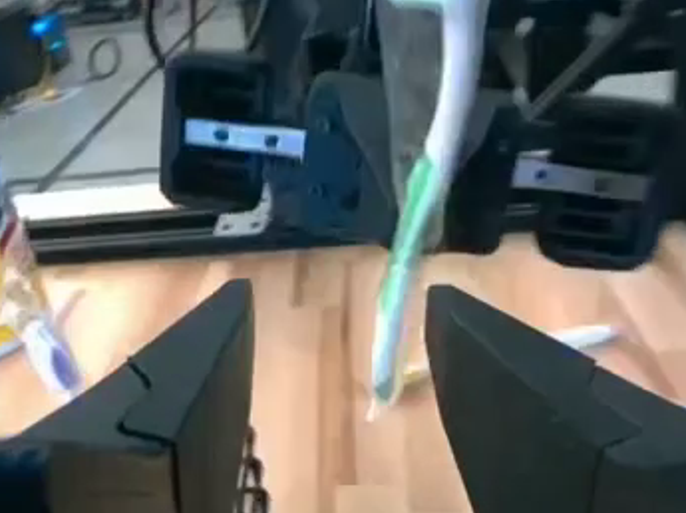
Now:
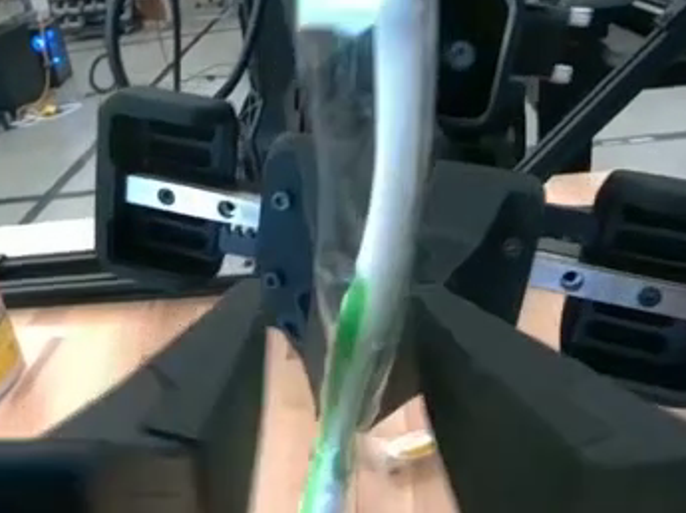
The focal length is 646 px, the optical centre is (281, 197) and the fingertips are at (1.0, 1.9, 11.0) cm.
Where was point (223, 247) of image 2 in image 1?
[265, 176]
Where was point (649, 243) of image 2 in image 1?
[599, 148]
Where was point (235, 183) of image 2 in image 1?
[275, 122]
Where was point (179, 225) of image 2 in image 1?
[229, 161]
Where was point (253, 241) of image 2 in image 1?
[291, 169]
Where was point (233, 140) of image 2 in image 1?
[270, 90]
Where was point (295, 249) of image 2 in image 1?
[337, 163]
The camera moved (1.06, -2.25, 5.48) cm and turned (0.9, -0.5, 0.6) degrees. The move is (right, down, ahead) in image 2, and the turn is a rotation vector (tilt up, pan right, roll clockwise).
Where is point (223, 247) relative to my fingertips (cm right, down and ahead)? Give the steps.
In image 1: (265, 176)
Lens distortion: small
With the camera's turn undone = (265, 176) rotated by (-0.9, 0.5, -0.6) degrees = (270, 186)
Disparity in y = 186 - 247 = -61 px
Pixels from centre = 186 - 197 = -11 px
Depth = (focal length * move down - pixels from centre * move ahead) / disparity = (646 * (-2.25) - (-11) * 5.48) / (-61) = (-1453.5 - (-60.28)) / (-61) = -1393.22 / (-61) = 22.8 cm
Right of the camera = (x - centre x) * depth / focal length = (223 - 281) * 22.8 / 646 = -2.0 cm
Down from the camera = (y - centre y) * depth / focal length = (247 - 197) * 22.8 / 646 = 1.8 cm
Offset = (right, down, depth) - fingertips = (-2.0, 1.8, 22.8) - (1.0, 1.9, 11.0) = (-3.0, -0.1, 11.8) cm
Would the fingertips close on that exact spot? no
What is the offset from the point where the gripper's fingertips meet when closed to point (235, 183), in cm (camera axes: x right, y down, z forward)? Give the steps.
In image 1: (275, 122)
Lens distortion: small
With the camera's turn undone = (275, 122) rotated by (-0.9, 0.5, -0.6) degrees = (280, 132)
Disparity in y = 132 - 183 = -51 px
Pixels from centre = 132 - 197 = -65 px
Depth = (focal length * move down - pixels from centre * move ahead) / disparity = (646 * (-2.25) - (-65) * 5.48) / (-51) = (-1453.5 - (-356.2)) / (-51) = -1097.3 / (-51) = 21.5 cm
Right of the camera = (x - centre x) * depth / focal length = (235 - 281) * 21.5 / 646 = -1.5 cm
Down from the camera = (y - centre y) * depth / focal length = (183 - 197) * 21.5 / 646 = -0.5 cm
Offset = (right, down, depth) - fingertips = (-1.5, -0.5, 21.5) - (1.0, 1.9, 11.0) = (-2.5, -2.4, 10.5) cm
Would the fingertips close on that exact spot? no
